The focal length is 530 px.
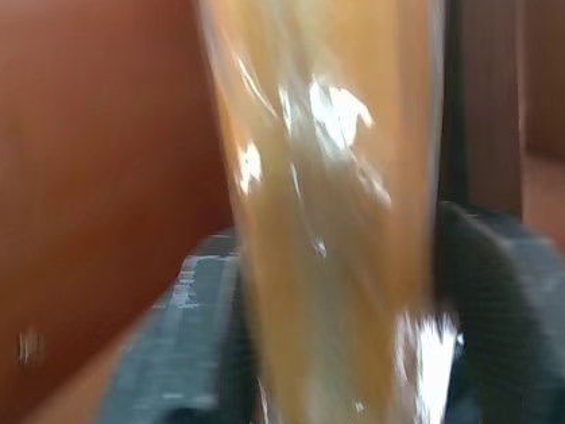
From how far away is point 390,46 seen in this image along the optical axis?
6.1 cm

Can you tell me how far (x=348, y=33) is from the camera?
0.059 meters

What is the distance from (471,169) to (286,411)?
0.171ft

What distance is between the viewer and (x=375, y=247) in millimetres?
66

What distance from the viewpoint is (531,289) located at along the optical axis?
64 millimetres

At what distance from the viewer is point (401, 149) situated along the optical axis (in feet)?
0.209

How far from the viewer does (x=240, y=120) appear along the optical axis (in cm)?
6.3

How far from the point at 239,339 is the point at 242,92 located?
0.101 feet

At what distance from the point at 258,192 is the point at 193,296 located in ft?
0.052

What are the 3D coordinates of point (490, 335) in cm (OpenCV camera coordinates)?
(2.9, 1.7, 7.2)

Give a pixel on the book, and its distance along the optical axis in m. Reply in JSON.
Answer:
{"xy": [318, 123], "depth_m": 0.061}

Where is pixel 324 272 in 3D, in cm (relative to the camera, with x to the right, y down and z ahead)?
(0.5, 0.7, 6.6)

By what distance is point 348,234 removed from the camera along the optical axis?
0.065m

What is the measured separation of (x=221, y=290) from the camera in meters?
0.069

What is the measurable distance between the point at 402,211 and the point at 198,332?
2.9cm
